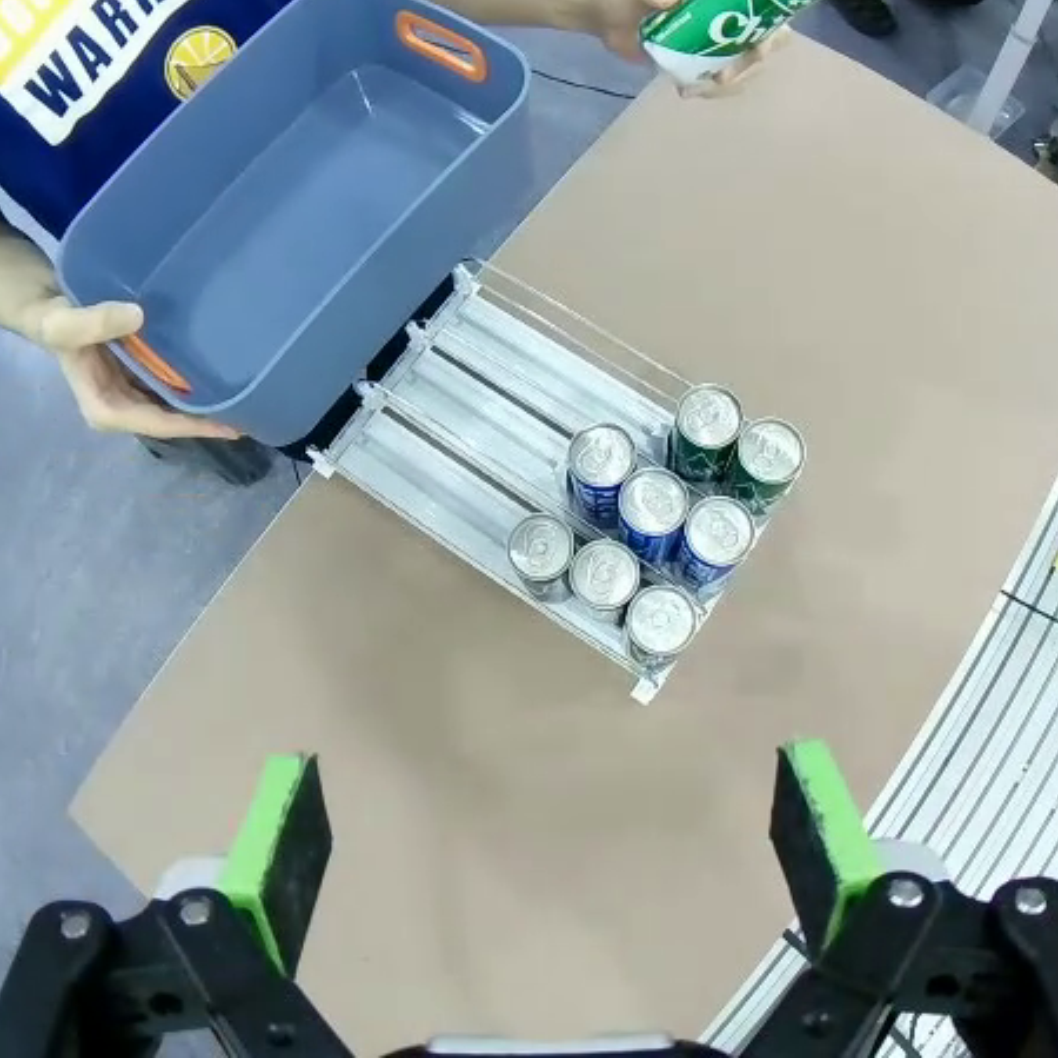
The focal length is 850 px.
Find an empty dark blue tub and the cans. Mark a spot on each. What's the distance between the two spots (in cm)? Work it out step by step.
Empty dark blue tub: pixel (278, 191), depth ~ 57.8 cm
Cans: pixel (654, 530), depth ~ 60.3 cm
Gap in the image plane ~ 37.3 cm
Depth gap = 60.3 - 57.8 = 2.5 cm
Total distance = sqrt(gap in the image plane**2 + depth gap**2) = sqrt(37.3**2 + 2.5**2) = 37.4 cm
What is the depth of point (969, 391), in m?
0.765
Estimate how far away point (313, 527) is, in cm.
77.5
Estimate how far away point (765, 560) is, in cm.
73.7
